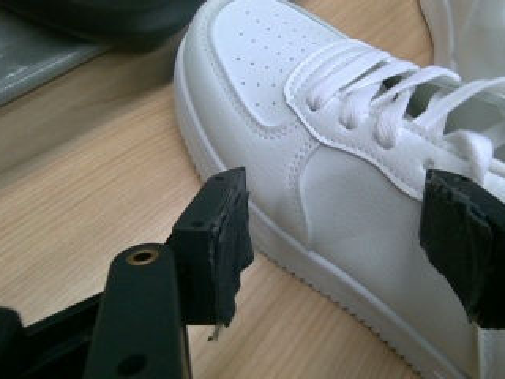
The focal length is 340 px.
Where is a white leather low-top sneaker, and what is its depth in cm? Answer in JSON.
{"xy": [305, 108], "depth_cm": 13.6}
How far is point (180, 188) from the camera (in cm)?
17.7
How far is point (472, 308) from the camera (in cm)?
7.6
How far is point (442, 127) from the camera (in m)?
0.13
